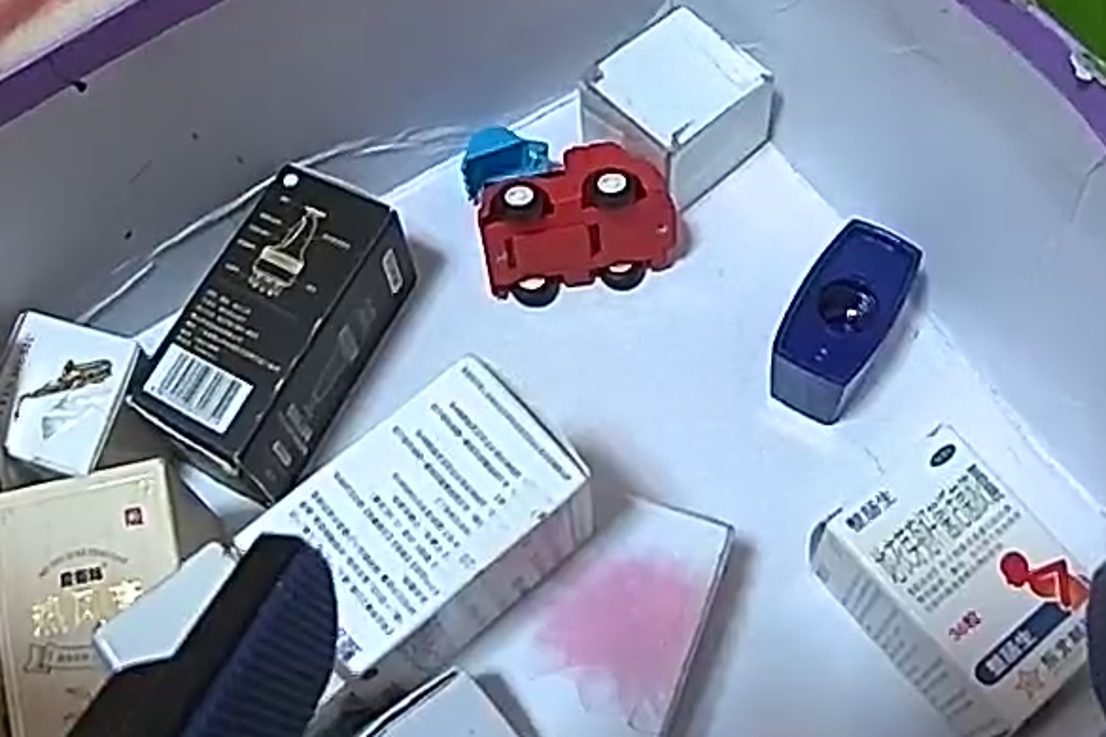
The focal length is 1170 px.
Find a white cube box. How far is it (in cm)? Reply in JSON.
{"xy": [679, 106], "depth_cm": 33.0}
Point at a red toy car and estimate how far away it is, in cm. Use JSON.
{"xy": [579, 220], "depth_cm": 31.6}
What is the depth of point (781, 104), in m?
0.35
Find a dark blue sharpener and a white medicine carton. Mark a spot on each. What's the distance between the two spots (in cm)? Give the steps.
Dark blue sharpener: pixel (849, 314), depth ≈ 31.1 cm
White medicine carton: pixel (953, 601), depth ≈ 25.3 cm
Difference across the image ≈ 6.5 cm
Depth difference = 31.1 - 25.3 = 5.8 cm
Distance = √(difference across the image² + depth difference²) = √(6.5² + 5.8²) = 8.7 cm
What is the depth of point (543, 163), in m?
0.35
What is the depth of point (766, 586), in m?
0.29
